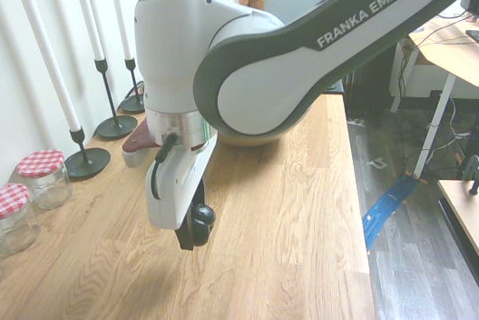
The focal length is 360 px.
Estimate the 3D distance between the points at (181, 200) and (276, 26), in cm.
21.9
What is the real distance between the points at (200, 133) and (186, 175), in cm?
5.5
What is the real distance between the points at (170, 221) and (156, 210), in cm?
2.0
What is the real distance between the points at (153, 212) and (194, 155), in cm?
9.3
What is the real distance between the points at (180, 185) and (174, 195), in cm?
2.0
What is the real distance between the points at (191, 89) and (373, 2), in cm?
20.1
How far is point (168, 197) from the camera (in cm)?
38.8
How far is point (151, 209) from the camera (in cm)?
39.8
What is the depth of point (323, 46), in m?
0.287
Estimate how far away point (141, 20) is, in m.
0.368
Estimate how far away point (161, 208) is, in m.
0.394
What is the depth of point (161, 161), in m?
0.380
